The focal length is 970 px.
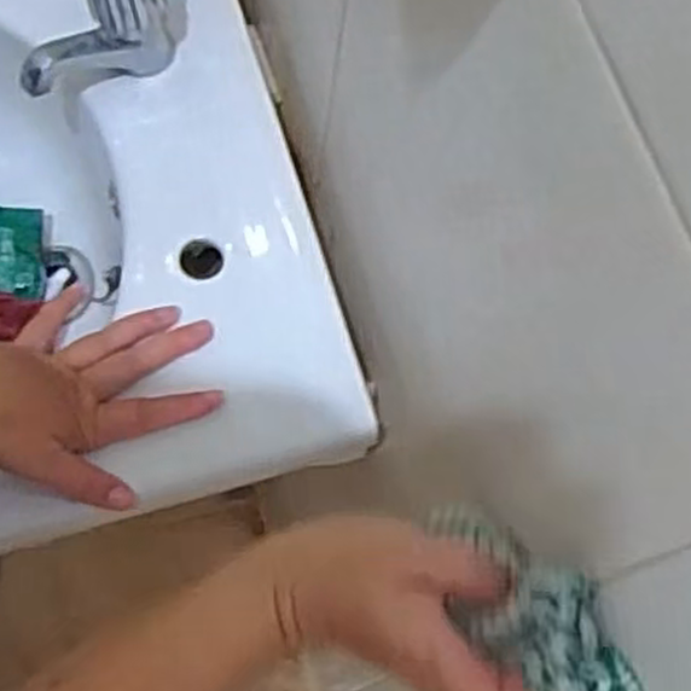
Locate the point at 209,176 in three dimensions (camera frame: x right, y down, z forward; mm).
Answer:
(-84, -103, 596)

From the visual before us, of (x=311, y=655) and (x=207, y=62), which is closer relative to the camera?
(x=207, y=62)

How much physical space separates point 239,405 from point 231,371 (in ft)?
0.075

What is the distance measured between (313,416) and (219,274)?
0.105 metres

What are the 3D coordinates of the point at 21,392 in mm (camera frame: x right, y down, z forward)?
(-159, 23, 468)

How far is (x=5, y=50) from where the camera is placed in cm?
66.5

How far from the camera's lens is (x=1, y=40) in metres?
0.659

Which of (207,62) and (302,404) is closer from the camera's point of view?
(302,404)

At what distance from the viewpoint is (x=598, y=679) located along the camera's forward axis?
0.318 m

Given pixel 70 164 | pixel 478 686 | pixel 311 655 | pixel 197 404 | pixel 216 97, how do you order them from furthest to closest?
pixel 311 655, pixel 70 164, pixel 216 97, pixel 197 404, pixel 478 686

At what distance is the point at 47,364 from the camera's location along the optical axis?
1.707 feet

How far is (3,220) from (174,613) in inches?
15.29

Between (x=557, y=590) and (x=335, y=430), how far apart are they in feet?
0.693

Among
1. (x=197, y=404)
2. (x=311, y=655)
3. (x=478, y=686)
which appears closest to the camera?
(x=478, y=686)

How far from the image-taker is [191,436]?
1.732 ft

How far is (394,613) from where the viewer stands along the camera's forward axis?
0.370 meters

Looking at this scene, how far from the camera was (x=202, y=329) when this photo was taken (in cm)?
54.6

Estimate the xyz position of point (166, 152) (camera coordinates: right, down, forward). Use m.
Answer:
(-0.111, -0.119, 0.601)

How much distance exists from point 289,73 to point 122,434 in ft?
0.954

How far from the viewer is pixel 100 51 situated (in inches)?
23.01

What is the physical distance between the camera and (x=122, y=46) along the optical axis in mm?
584

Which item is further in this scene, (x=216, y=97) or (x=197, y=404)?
(x=216, y=97)

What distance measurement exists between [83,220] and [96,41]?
14.9cm
